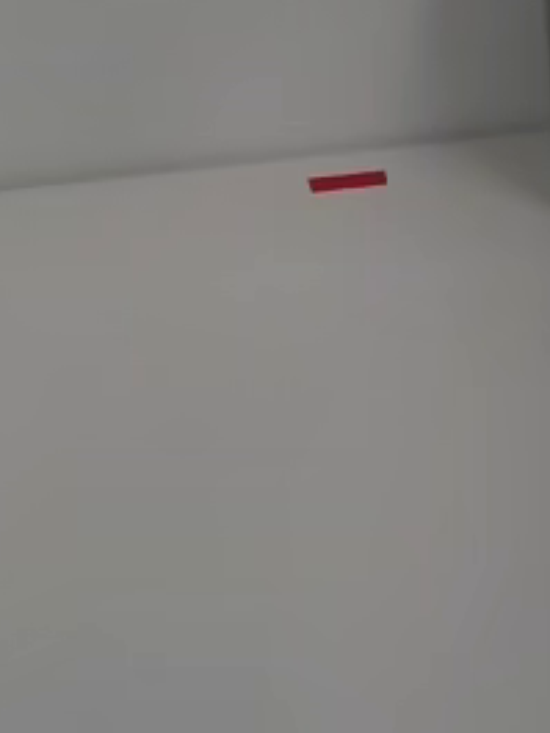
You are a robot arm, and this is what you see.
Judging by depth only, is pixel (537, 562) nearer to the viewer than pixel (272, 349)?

Yes.

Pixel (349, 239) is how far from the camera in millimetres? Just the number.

592

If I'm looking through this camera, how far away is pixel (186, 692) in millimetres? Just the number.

359

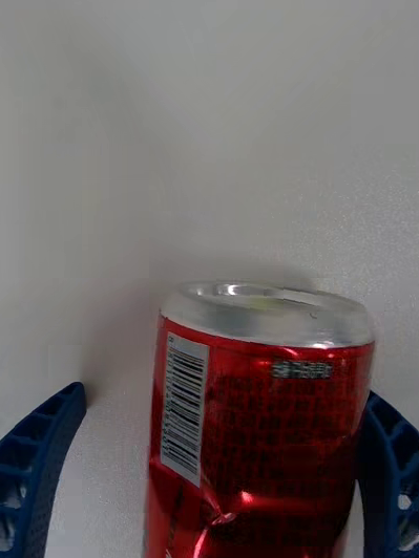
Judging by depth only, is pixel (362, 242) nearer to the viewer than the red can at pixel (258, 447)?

No.

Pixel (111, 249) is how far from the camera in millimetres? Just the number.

131

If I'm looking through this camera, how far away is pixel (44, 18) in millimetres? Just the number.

126

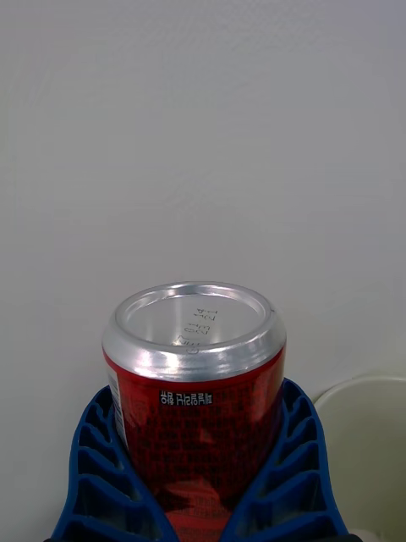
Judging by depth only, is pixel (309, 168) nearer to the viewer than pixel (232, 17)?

No.

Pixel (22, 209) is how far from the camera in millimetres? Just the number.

158

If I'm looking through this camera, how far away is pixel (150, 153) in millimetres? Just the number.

174

